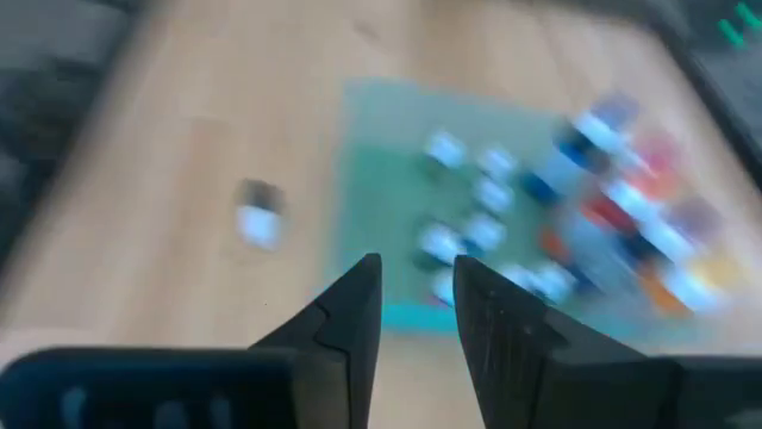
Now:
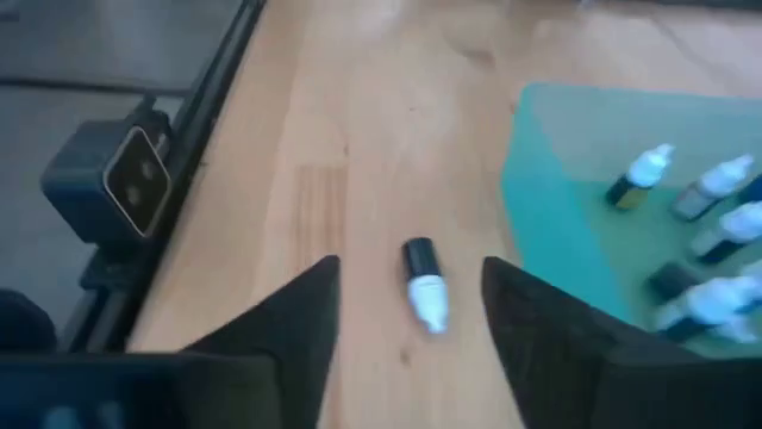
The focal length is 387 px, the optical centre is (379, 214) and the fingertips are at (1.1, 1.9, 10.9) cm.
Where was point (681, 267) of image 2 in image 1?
[436, 217]
